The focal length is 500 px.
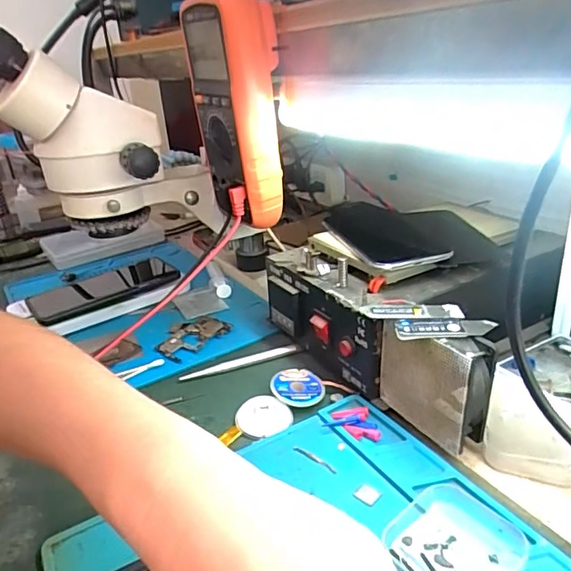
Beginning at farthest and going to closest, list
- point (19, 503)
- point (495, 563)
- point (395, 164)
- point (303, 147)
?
point (303, 147) > point (395, 164) > point (19, 503) > point (495, 563)

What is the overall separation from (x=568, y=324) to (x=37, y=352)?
17.23 inches

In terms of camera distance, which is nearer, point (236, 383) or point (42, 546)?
point (42, 546)

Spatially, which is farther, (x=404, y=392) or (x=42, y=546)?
(x=404, y=392)

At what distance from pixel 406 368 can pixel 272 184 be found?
182 millimetres

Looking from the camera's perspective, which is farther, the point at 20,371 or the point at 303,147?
the point at 303,147

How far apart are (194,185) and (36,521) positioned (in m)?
0.35

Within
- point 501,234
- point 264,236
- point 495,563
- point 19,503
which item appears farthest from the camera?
point 264,236

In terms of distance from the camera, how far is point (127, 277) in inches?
26.68

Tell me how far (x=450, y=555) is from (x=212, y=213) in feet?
1.32

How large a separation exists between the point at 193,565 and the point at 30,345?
15.0 cm

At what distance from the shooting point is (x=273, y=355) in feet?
1.58

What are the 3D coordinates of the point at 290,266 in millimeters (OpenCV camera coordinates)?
(4, -18, 462)

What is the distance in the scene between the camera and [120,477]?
19.9 centimetres

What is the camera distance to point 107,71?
0.82 m

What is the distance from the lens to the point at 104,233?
0.52 m

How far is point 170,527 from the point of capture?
0.18 metres

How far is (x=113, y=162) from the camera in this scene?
0.48 meters

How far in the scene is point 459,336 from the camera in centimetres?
33.2

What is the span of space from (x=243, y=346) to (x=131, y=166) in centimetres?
20.3

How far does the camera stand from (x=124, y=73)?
0.77 meters

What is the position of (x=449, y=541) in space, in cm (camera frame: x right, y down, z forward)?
(9.3, 14.6, 28.3)

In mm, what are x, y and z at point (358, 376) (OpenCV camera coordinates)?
(60, 74, 405)
